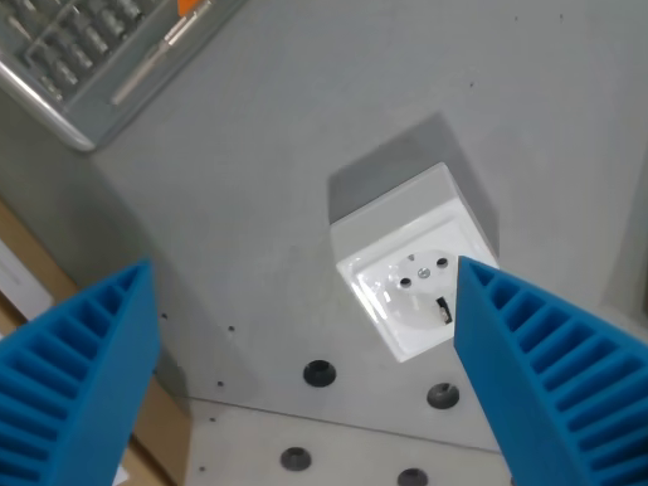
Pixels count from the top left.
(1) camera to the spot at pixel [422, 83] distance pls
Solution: around 35.1 centimeters
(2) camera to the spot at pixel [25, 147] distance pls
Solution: around 35.9 centimeters
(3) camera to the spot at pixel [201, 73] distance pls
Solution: around 34.7 centimeters
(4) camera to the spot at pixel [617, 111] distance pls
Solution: around 35.9 centimeters
